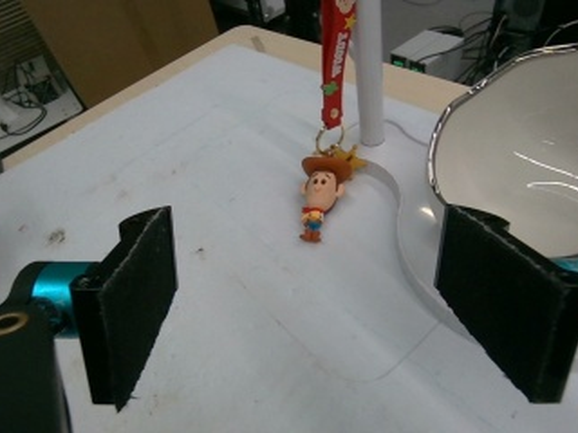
**Question:** Locate a red strap and estimate the distance from the camera (cm). (Use 'can't see it' if it's out of view.)
**Answer:** column 333, row 62, 27.9 cm

**Question:** Give me the depth of the white upright post. Tell me briefly. (Use 'can't see it' if it's out of view.)
**Answer:** Looks like 29.6 cm.

**Question:** Depth to the surface at column 400, row 325, please. Answer in a sentence.
**Answer:** That's 24.2 cm.

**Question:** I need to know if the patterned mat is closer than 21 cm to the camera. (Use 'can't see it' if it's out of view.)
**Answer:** can't see it

**Question:** The surface at column 250, row 269 is how far from the camera? Tell me briefly.
**Answer:** Depth: 28.9 cm.

